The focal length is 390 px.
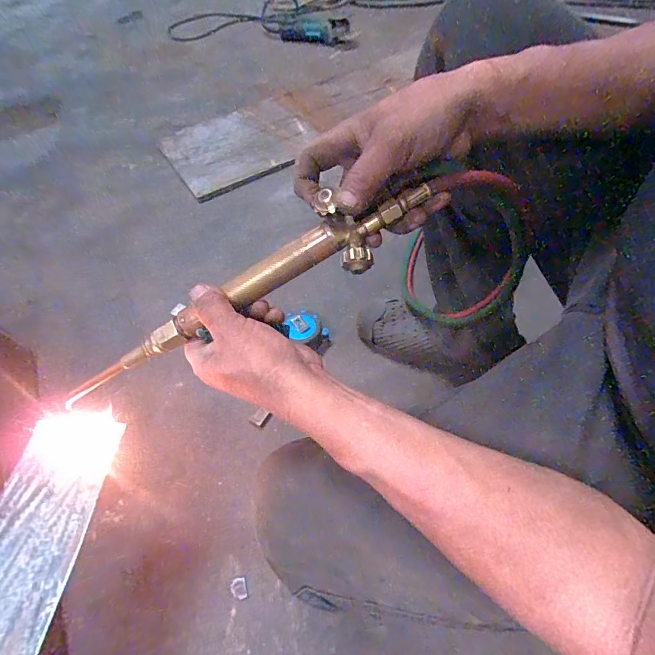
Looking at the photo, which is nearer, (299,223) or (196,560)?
(196,560)

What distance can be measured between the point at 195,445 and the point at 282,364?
1.399ft

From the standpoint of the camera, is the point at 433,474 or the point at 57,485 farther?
the point at 57,485

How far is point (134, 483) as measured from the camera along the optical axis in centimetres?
60.5

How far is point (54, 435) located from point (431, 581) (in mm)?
406

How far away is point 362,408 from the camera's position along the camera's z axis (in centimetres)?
28.4

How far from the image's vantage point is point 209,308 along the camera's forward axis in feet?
1.042

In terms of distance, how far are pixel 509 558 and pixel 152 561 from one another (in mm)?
503

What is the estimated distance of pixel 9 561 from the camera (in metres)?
0.364

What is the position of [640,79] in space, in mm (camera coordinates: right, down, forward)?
(241, -191, 304)

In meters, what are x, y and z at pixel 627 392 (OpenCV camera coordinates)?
(0.234, 0.050, 0.307)

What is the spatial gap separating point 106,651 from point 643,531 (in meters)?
0.594

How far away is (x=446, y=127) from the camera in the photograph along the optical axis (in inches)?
11.36

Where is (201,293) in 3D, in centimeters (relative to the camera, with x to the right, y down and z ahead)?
(-10.4, -2.8, 32.8)

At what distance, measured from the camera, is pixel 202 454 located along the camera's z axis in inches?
24.86

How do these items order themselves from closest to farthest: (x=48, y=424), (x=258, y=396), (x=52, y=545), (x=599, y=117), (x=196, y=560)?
(x=258, y=396)
(x=599, y=117)
(x=52, y=545)
(x=48, y=424)
(x=196, y=560)

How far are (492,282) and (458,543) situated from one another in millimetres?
324

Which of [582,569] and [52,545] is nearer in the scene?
[582,569]

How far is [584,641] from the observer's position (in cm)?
20.5

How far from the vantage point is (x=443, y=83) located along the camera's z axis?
0.943 ft

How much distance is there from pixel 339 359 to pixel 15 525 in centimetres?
48.6

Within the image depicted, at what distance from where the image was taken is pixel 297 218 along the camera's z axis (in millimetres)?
957

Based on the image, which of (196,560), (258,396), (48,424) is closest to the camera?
(258,396)
